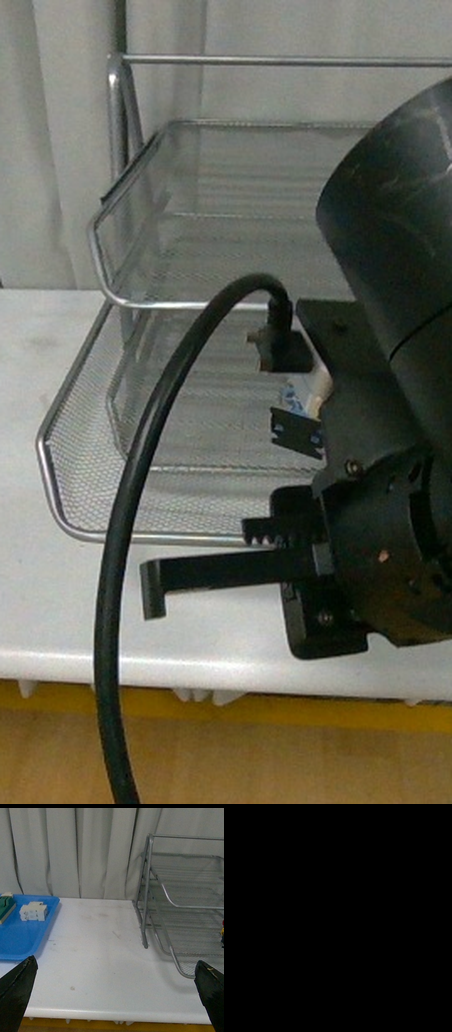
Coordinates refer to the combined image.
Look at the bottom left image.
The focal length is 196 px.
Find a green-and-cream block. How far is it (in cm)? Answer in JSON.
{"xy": [0, 908], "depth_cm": 61.8}
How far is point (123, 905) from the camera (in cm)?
72.9
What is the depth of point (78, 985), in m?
0.403
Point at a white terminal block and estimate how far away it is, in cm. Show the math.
Location: (33, 911)
Edge pixels: (19, 911), (47, 911)
Span in pixels = 47 - 19 = 28 px
Actual span ~ 8.3 cm
Depth = focal length * actual span / span in pixels = 196 * 8.3 / 28 = 58.1 cm
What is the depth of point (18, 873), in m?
0.708
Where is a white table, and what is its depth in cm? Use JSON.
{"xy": [95, 944], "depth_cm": 52.2}
